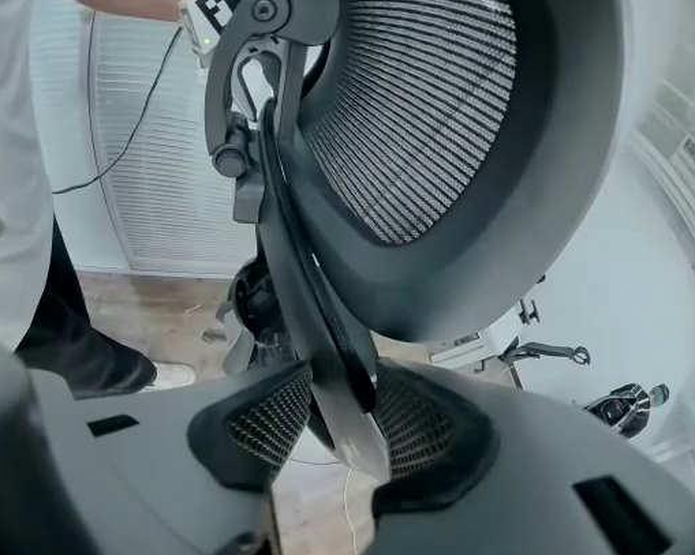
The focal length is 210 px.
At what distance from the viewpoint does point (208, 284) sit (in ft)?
3.435

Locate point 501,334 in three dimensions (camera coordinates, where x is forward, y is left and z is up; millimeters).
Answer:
(893, -776, -304)

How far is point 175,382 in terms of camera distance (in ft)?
2.326

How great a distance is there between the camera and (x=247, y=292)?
36.3cm

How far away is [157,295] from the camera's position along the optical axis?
858mm

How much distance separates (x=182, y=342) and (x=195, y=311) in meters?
0.178

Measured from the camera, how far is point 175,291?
3.031 feet

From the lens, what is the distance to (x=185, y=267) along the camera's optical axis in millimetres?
974

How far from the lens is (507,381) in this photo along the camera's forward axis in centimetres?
207.5

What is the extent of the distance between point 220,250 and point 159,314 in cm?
47.2

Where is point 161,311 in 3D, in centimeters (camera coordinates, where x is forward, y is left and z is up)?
(83.8, 93.6, -19.2)

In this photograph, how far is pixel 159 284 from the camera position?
0.885 m

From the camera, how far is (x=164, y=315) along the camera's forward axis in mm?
837

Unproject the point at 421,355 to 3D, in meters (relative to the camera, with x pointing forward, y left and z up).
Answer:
(1.613, -0.604, -0.649)
